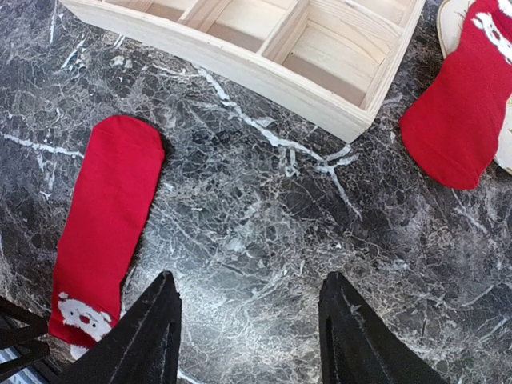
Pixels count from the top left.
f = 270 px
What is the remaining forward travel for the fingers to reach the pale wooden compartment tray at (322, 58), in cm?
Looks like 17.9 cm.
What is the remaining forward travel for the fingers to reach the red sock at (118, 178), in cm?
Looks like 13.1 cm.
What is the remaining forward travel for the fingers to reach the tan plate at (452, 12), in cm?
Looks like 18.9 cm.
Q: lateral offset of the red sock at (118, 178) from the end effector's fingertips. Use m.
From here, 0.112 m left.
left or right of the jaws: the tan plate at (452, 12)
Pretty sure it's right.
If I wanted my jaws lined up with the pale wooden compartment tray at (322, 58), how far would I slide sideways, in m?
Maybe 0.057 m right.
